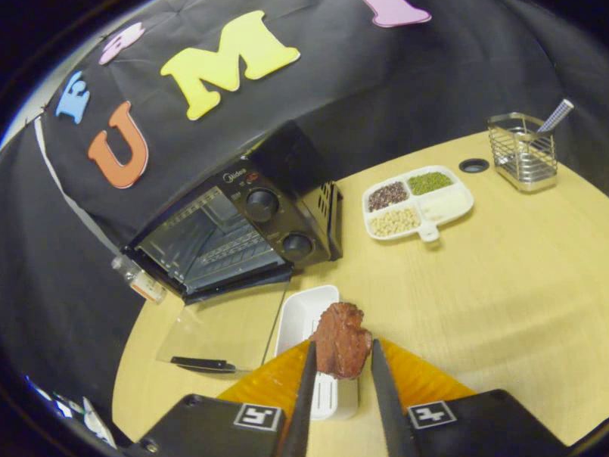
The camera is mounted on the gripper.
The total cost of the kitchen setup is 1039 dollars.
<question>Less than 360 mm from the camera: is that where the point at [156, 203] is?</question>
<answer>No.</answer>
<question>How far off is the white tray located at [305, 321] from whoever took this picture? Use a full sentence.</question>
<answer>The white tray located at [305, 321] has a depth from the camera of 255 mm.</answer>
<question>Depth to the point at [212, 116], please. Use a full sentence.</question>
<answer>Seen from the camera, the point at [212, 116] lies at a depth of 563 mm.</answer>
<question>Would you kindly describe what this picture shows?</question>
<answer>A gripper holds a reddish-brown, meat-like item above a white container on a light wooden table, with a black toaster oven, a divided dish of grains and a metal basket nearby.</answer>
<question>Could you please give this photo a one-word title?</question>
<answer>Cooking</answer>
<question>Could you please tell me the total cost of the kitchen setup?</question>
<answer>The total cost of the kitchen setup is 1039 dollars.</answer>
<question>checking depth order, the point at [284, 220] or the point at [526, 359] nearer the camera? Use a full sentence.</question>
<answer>Measured from the camera, the closer of the point at [284, 220] and the point at [526, 359] is the point at [526, 359].</answer>
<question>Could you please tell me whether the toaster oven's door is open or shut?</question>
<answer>The toaster oven's door is open.</answer>
